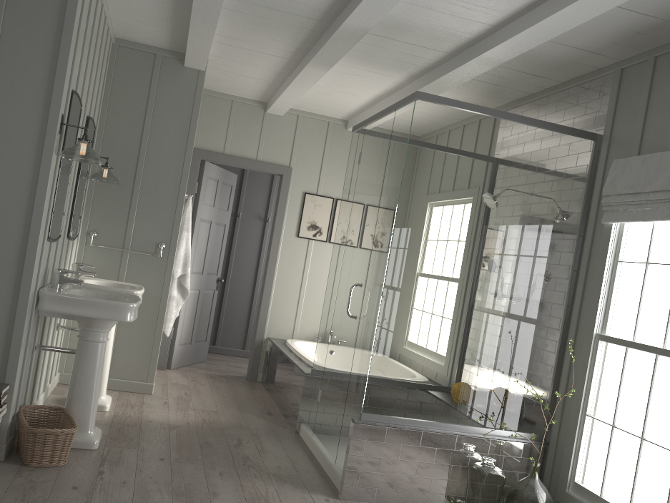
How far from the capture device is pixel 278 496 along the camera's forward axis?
3447 mm

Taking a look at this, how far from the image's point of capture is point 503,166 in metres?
3.81

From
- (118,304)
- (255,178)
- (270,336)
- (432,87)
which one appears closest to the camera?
(118,304)

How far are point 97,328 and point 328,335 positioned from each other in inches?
64.0

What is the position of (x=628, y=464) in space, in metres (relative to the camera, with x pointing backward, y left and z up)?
(-3.30, -1.49, -1.09)

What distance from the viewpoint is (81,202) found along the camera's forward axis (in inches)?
178

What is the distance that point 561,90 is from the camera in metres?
4.43

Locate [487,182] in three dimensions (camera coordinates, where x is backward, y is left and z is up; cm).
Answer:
(-379, -89, 40)

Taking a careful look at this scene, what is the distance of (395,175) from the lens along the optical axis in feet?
12.3

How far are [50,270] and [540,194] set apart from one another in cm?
301

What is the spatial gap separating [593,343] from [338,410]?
61.5 inches

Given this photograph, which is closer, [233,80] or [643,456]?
[643,456]

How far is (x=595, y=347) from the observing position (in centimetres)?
368

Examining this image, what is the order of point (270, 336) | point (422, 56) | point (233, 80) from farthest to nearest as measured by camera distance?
point (270, 336) → point (233, 80) → point (422, 56)

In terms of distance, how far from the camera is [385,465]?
143 inches

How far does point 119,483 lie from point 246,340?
4419mm

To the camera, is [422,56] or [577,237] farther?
[422,56]

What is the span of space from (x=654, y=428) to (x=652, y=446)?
3.6 inches

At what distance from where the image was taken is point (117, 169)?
498 centimetres

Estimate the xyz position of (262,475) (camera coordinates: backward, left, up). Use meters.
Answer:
(-3.72, 0.43, -1.33)

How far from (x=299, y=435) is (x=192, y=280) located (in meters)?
2.27

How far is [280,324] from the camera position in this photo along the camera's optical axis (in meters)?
6.41

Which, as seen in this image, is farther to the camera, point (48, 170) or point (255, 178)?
point (255, 178)
